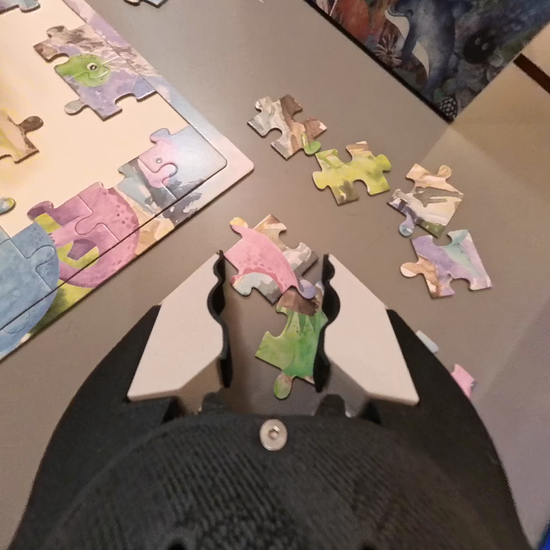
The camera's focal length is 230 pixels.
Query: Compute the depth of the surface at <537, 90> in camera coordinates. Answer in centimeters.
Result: Estimated at 21.9 centimeters.
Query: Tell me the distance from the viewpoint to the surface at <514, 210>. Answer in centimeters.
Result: Close to 18.2 centimeters.
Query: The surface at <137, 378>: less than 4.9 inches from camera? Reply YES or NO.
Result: YES.
